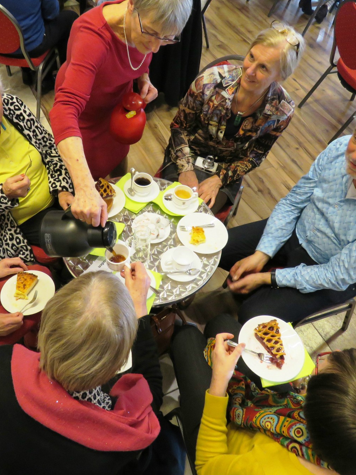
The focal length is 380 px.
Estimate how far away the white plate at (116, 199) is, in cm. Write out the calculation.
Opposite edges: (114, 184), (111, 217)
Real span ≈ 15.7 cm
Span in pixels = sqrt((114 - 111)^2 + (217 - 184)^2) = 33 px
Distance from the camera = focal length * real span / span in pixels = 380 * 15.7 / 33 = 180.8 cm
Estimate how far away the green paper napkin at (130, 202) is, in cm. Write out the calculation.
Opposite edges: (119, 179), (140, 210)
Real span ≈ 18.2 cm
Span in pixels = sqrt((140 - 119)^2 + (210 - 179)^2) = 37 px
Distance from the camera = focal length * real span / span in pixels = 380 * 18.2 / 37 = 186.9 cm
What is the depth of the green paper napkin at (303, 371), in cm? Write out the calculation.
Opposite edges: (263, 386), (308, 353)
Real span ≈ 21.8 cm
Span in pixels = sqrt((308 - 263)^2 + (386 - 353)^2) = 56 px
Distance from the camera = focal length * real span / span in pixels = 380 * 21.8 / 56 = 147.9 cm
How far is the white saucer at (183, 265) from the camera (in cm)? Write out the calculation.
Opposite edges: (160, 263), (201, 263)
Real span ≈ 17.7 cm
Span in pixels = 201 - 160 = 41 px
Distance from the camera = focal length * real span / span in pixels = 380 * 17.7 / 41 = 164.0 cm
